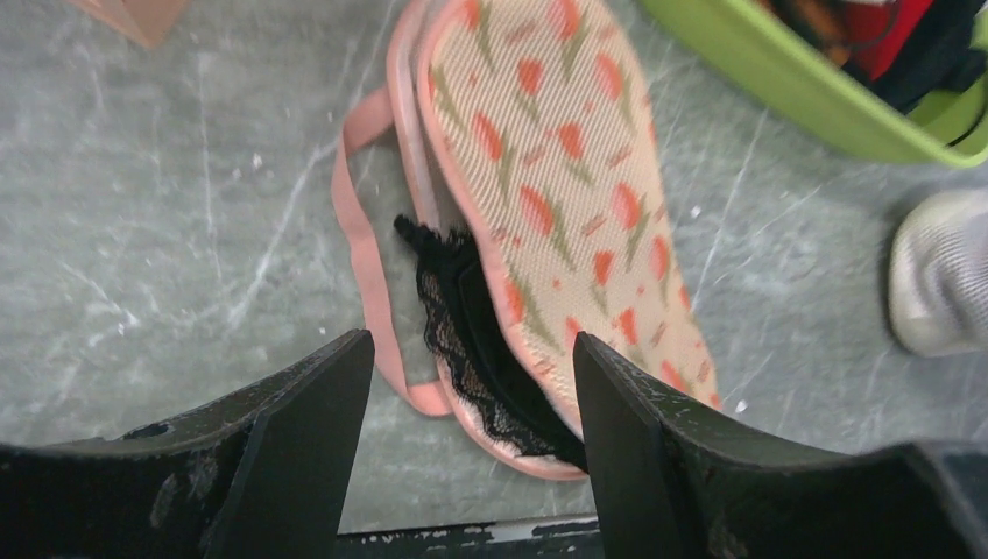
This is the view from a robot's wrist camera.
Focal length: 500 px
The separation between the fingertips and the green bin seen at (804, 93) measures 35.3cm.
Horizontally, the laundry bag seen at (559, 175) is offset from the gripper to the right.
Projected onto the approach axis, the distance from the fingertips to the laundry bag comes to 15.5cm.
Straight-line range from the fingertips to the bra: 11.8cm.
